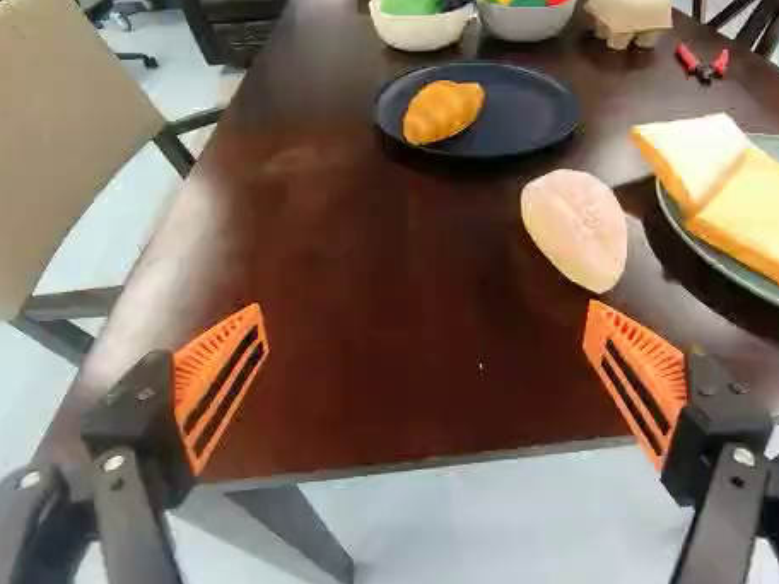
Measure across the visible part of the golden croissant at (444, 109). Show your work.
Real span ≈ 6.6 cm
Opposite edges: (444, 81), (444, 139)
Apparent span = 139 - 81 = 58 px
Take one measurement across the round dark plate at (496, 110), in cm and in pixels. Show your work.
Real span ≈ 24.8 cm
Opposite edges: (374, 110), (578, 110)
Apparent span = 578 - 374 = 204 px
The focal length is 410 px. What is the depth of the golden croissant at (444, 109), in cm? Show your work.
Depth = focal length × real span / apparent span = 410 × 6.6 / 58 = 46.7 cm
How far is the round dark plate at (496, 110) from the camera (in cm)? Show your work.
Depth = focal length × real span / apparent span = 410 × 24.8 / 204 = 49.8 cm
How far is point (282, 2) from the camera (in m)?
2.258
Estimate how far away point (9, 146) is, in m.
0.489
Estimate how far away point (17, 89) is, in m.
0.509
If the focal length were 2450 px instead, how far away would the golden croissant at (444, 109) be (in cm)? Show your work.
Depth = focal length × real span / apparent span = 2450 × 6.6 / 58 = 278.8 cm
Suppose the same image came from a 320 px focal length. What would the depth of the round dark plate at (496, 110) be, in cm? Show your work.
Depth = focal length × real span / apparent span = 320 × 24.8 / 204 = 38.9 cm
